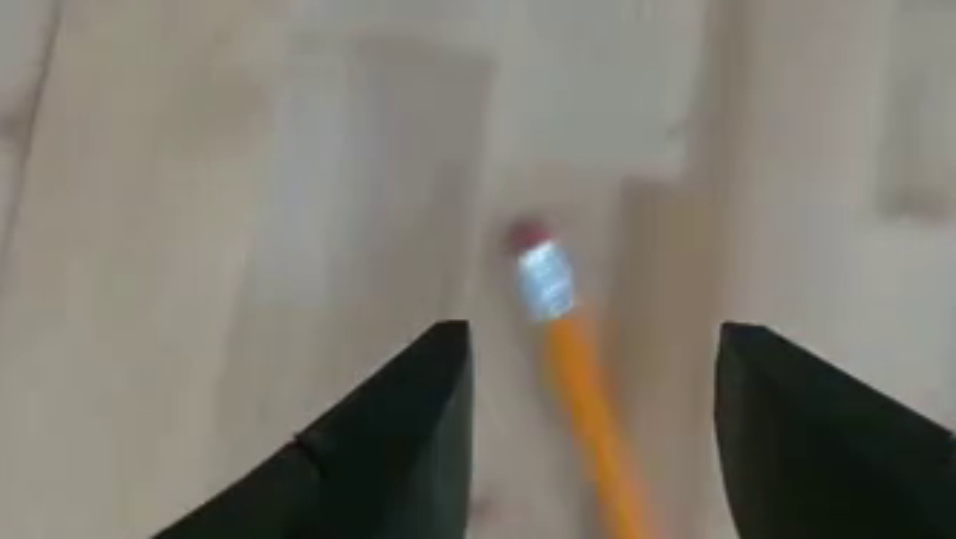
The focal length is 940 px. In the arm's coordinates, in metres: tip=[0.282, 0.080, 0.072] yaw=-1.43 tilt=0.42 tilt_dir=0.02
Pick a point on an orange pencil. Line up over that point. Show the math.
Orange pencil: pixel (597, 451)
Spot straight below the gripper: (552, 323)
Gap right in the picture ≈ 0.010 m
Gap up in the picture ≈ -0.026 m
Picture right, in the arm's axes = (cos(yaw), sin(yaw)) = (cos(-1.43), sin(-1.43)) = (0.140, -0.990)
Picture up, in the arm's axes = (-sin(yaw), cos(yaw)) = (0.990, 0.140)
Move = gap right × picture right + gap up × picture up = 0.010 × (0.140, -0.990) + (-0.026) × (0.990, 0.140) = (-0.024, -0.014) m
Goal = tip + move = (0.282, 0.080) + (-0.024, -0.014) = (0.258, 0.066) m
Length of the move = √((-0.024)² + (-0.014)²) = 0.028 m
Lined up before moving (within 0.02 m)? 0.028 ≥ 0.02, so no
